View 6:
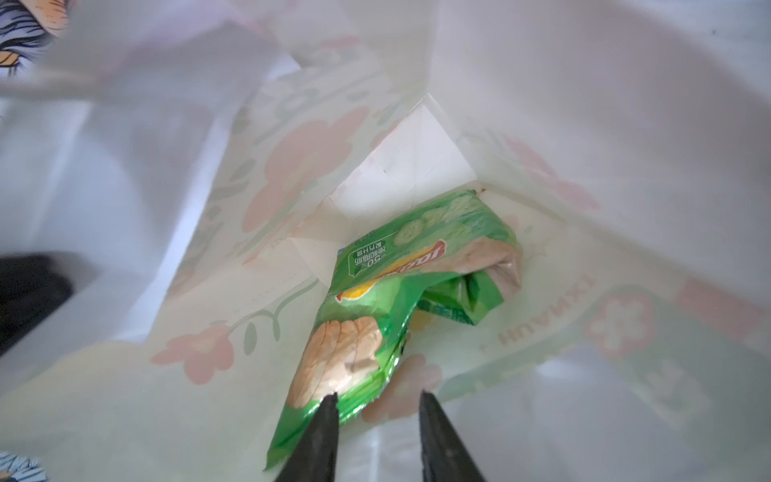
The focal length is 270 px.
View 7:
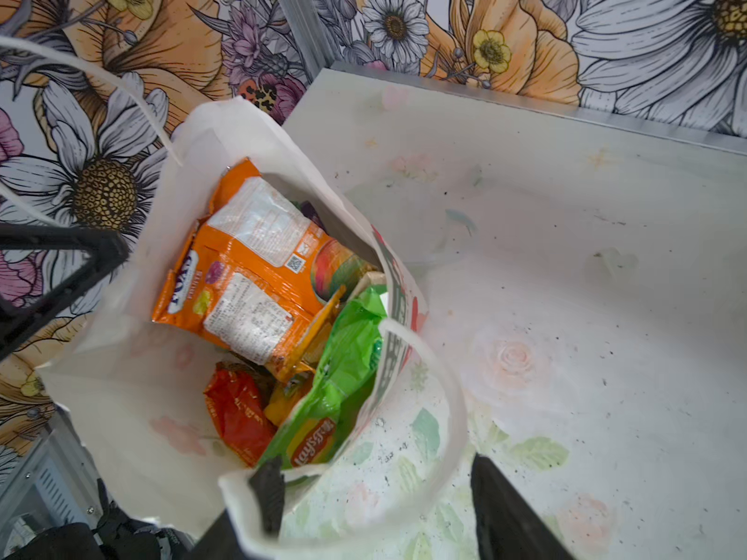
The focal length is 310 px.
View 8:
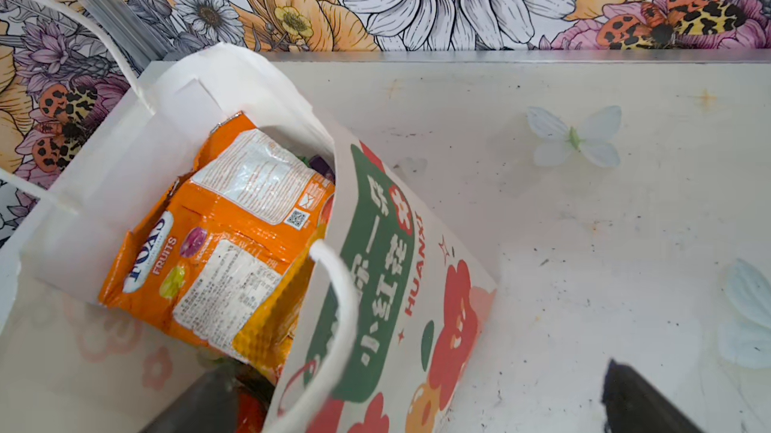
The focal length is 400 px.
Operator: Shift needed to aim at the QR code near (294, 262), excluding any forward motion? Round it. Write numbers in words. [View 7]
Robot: Six centimetres left, zero centimetres up.
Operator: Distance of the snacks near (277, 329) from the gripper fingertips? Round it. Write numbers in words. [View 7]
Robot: Sixteen centimetres.
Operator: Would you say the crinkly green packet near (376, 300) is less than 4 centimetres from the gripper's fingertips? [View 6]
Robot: No.
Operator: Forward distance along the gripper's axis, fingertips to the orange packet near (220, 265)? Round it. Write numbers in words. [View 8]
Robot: Twelve centimetres.
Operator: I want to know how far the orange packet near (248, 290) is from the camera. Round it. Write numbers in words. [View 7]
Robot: Twenty-four centimetres.
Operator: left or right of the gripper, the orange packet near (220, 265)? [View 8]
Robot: Left.
